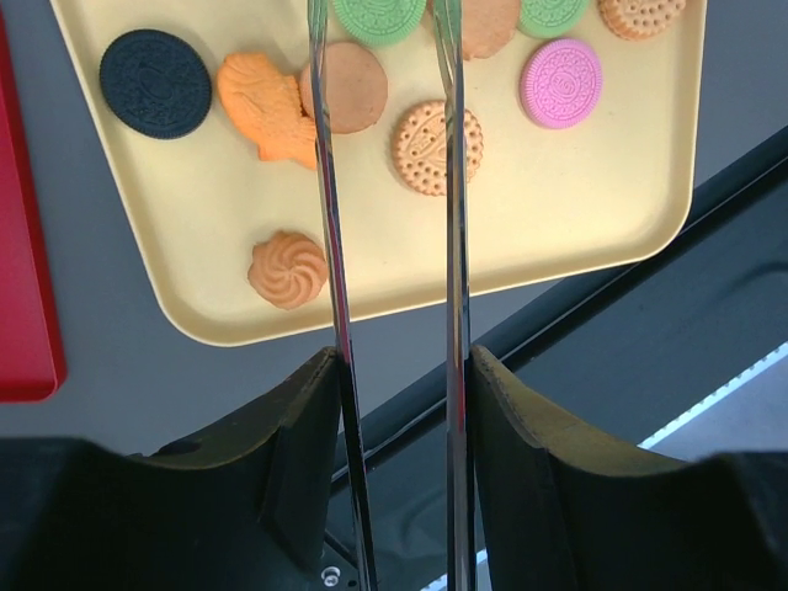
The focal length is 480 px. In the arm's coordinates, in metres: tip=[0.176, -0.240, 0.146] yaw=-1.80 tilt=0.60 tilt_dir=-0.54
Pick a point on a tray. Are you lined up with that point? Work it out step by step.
Tray: pixel (589, 196)
Where the gripper would land if it went straight down: (359, 261)
Error right in the picture ≈ 0.137 m
Error up in the picture ≈ 0.032 m
Picture right, in the arm's axes = (cos(yaw), sin(yaw)) = (cos(-1.80), sin(-1.80)) = (-0.227, -0.974)
Picture up, in the arm's axes = (-sin(yaw), cos(yaw)) = (0.974, -0.227)
Move = error right × picture right + error up × picture up = 0.137 × (-0.227, -0.974) + 0.032 × (0.974, -0.227) = (0.000, -0.141) m
Goal = tip + move = (0.176, -0.240) + (0.000, -0.141) = (0.176, -0.381) m
Length of the move = √(0.000² + (-0.141)²) = 0.141 m
Lined up (within 0.02 m)? 0.141 ≥ 0.02, so no
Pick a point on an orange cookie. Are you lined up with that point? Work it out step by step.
Orange cookie: pixel (261, 101)
Where the gripper would land if it went straight down: (359, 261)
Error right in the picture ≈ -0.044 m
Error up in the picture ≈ 0.083 m
Picture right, in the arm's axes = (cos(yaw), sin(yaw)) = (cos(-1.80), sin(-1.80)) = (-0.227, -0.974)
Picture up, in the arm's axes = (-sin(yaw), cos(yaw)) = (0.974, -0.227)
Move = error right × picture right + error up × picture up = -0.044 × (-0.227, -0.974) + 0.083 × (0.974, -0.227) = (0.091, 0.024) m
Goal = tip + move = (0.176, -0.240) + (0.091, 0.024) = (0.267, -0.216) m
Length of the move = √(0.091² + 0.024²) = 0.094 m
Lined up (within 0.02 m)? 0.094 ≥ 0.02, so no
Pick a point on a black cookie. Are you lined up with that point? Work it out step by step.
Black cookie: pixel (154, 79)
Where the gripper would land if it went straight down: (359, 261)
Error right in the picture ≈ -0.090 m
Error up in the picture ≈ 0.093 m
Picture right, in the arm's axes = (cos(yaw), sin(yaw)) = (cos(-1.80), sin(-1.80)) = (-0.227, -0.974)
Picture up, in the arm's axes = (-sin(yaw), cos(yaw)) = (0.974, -0.227)
Move = error right × picture right + error up × picture up = -0.090 × (-0.227, -0.974) + 0.093 × (0.974, -0.227) = (0.111, 0.067) m
Goal = tip + move = (0.176, -0.240) + (0.111, 0.067) = (0.287, -0.173) m
Length of the move = √(0.111² + 0.067²) = 0.130 m
Lined up (within 0.02 m)? 0.130 ≥ 0.02, so no
